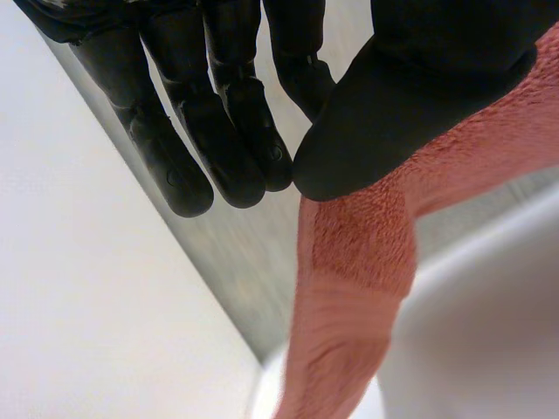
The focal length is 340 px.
Could you check which is nearer to the camera, the point at (x=48, y=80) or the point at (x=464, y=325)?
Answer:
The point at (x=464, y=325).
what depth is the point at (x=416, y=341) at
Answer:
About 424 mm.
How far is the point at (x=170, y=245) from me, looking through this camera?
Answer:
About 616 mm.
Which is further off, the point at (x=447, y=249) or the point at (x=37, y=383)?
Answer:
The point at (x=447, y=249).
Depth of the point at (x=77, y=283) from the viewer?
Answer:
About 386 mm.
